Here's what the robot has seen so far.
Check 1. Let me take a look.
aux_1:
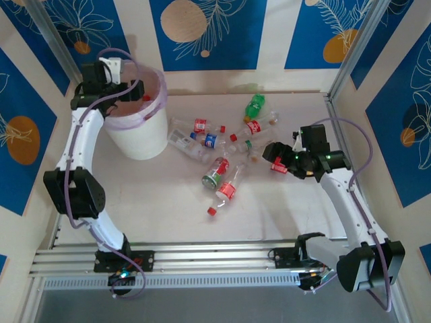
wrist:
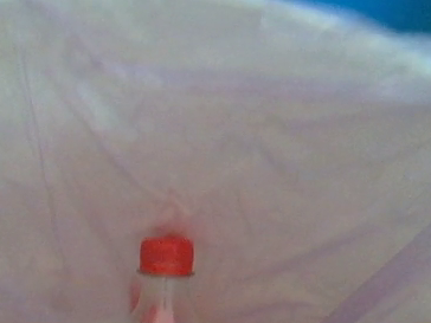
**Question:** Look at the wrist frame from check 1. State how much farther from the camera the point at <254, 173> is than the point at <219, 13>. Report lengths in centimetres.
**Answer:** about 4.3 centimetres

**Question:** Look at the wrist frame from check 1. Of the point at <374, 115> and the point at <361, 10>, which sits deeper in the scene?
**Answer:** the point at <361, 10>

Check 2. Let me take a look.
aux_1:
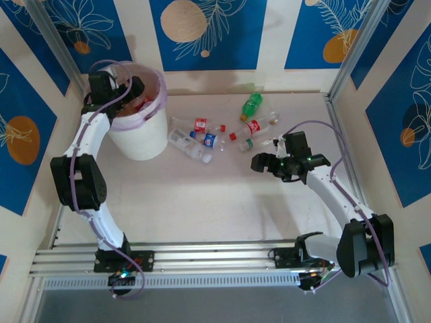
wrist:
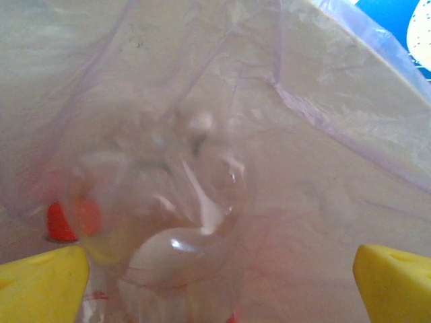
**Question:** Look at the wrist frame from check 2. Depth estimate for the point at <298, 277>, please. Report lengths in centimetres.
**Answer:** about 15.5 centimetres

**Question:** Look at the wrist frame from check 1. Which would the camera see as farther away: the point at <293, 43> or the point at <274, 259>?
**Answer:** the point at <274, 259>

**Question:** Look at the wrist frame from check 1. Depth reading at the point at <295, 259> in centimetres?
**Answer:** about 22.9 centimetres

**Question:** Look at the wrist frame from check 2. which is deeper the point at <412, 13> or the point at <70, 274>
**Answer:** the point at <412, 13>

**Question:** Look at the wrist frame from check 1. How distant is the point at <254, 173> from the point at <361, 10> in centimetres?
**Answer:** about 24.9 centimetres

